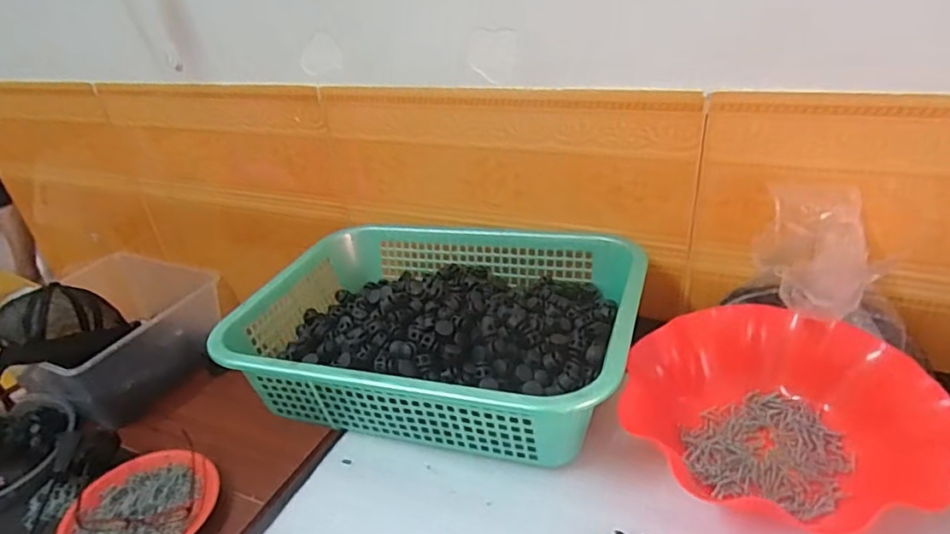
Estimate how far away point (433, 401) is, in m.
0.576
